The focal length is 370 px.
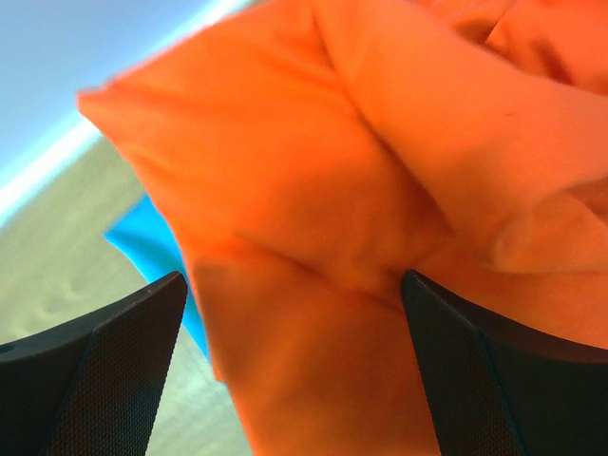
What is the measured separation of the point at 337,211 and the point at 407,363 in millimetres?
66

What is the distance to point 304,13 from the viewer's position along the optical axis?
14.2cm

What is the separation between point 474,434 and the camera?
85mm

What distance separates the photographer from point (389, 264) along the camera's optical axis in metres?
0.15

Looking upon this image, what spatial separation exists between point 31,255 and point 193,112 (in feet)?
0.52

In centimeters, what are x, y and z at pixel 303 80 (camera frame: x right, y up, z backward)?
(-0.1, 5.9, -14.6)

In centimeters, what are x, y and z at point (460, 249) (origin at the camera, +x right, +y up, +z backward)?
(5.9, -0.7, -14.2)

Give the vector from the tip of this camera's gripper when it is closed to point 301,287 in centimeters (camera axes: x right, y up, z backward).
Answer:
(0.4, -0.4, -0.4)

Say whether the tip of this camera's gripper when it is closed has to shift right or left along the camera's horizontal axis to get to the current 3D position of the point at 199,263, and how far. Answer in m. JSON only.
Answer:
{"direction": "left", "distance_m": 0.039}

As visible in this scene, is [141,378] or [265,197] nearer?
[141,378]

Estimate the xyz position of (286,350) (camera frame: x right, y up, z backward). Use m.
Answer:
(-0.008, -0.048, -0.149)

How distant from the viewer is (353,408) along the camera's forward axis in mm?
146

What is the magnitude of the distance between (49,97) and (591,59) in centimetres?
24.9

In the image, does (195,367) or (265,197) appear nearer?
(265,197)

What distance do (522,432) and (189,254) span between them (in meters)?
0.13

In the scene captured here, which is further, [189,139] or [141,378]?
[189,139]

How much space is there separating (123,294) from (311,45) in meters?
0.17

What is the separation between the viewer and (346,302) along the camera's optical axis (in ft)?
0.50

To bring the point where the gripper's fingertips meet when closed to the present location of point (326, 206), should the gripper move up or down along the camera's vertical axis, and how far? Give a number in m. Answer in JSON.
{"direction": "up", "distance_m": 0.029}

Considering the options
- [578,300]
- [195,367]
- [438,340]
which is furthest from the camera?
[195,367]

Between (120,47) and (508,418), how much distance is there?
0.763 feet

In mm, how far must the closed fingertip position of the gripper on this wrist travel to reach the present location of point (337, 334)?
29

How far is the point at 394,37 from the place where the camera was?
12.8cm

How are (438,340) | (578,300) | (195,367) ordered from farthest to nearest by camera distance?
(195,367) → (578,300) → (438,340)

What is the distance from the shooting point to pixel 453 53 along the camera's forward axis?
4.84 inches

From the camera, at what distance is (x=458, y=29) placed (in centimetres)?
13.9

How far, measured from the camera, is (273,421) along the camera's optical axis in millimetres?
147
